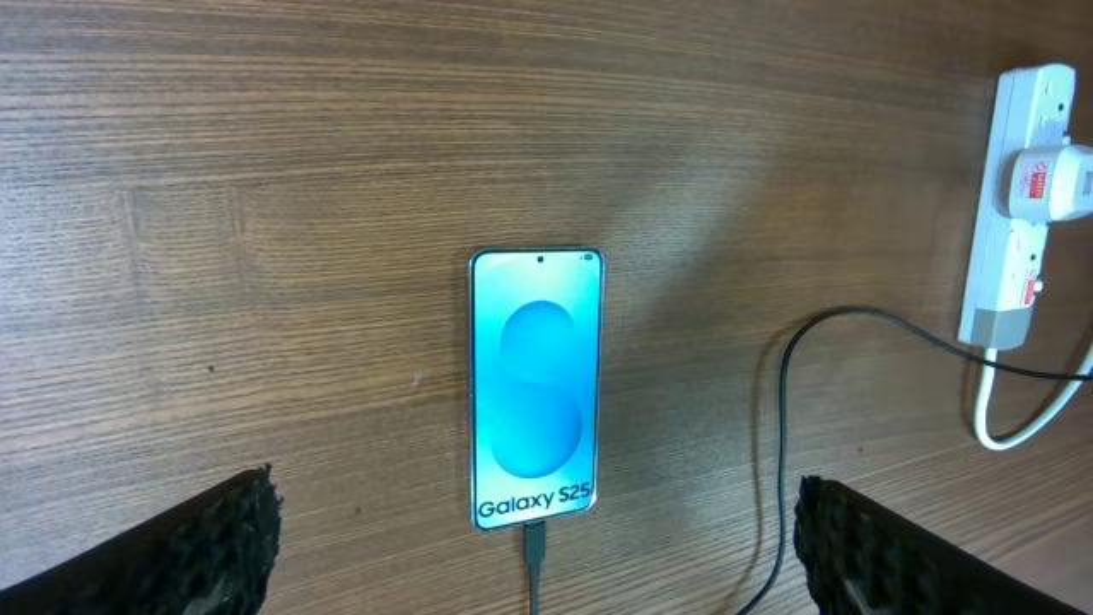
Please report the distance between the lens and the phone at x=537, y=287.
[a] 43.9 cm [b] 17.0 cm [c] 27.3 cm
c
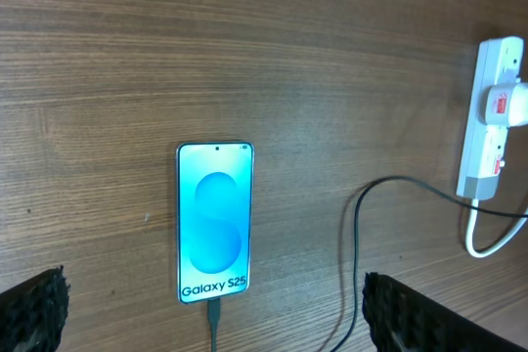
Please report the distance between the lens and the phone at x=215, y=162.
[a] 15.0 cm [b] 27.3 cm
b
